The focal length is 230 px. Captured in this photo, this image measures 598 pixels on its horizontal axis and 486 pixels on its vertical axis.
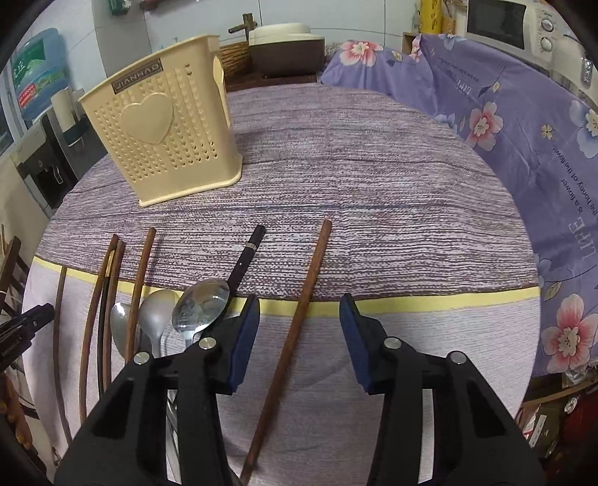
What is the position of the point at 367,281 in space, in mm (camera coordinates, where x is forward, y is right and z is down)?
(151, 46, 27)

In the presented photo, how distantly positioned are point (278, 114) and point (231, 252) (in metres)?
0.28

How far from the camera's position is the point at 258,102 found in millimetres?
405

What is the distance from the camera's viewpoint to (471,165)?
0.753 feet

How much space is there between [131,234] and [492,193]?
415 millimetres

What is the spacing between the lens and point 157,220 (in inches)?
8.30

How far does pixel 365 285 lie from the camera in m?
0.15

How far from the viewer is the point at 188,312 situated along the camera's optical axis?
13.5cm

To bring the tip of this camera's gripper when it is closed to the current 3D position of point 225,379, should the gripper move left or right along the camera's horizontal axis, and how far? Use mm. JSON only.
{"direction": "left", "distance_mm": 25}

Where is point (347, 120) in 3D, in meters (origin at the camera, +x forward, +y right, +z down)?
(0.313, 0.073, -0.185)

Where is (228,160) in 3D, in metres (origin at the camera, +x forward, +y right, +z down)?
(0.214, -0.071, -0.082)

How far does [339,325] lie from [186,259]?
0.13 metres

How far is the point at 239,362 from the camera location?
2.96 inches

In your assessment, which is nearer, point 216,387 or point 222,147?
point 216,387

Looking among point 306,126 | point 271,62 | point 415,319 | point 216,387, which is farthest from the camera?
point 271,62

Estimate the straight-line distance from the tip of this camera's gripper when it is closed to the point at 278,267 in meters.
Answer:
0.04

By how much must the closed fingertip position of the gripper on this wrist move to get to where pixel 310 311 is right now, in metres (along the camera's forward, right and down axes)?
(0.014, 0.006, 0.008)

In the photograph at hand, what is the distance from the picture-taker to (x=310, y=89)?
1.421ft

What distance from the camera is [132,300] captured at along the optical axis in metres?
0.14

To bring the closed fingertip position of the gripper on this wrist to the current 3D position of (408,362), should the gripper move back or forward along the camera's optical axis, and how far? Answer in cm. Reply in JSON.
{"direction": "back", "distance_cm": 6.6}

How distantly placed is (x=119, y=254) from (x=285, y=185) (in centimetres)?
18.7

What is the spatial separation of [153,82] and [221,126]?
7.9cm

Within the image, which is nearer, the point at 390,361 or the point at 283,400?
the point at 390,361

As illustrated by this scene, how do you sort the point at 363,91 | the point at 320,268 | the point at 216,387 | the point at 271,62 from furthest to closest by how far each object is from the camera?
the point at 271,62
the point at 363,91
the point at 320,268
the point at 216,387

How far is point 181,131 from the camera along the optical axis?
17.3cm

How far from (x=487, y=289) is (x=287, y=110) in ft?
1.27

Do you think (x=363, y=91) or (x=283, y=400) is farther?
(x=363, y=91)
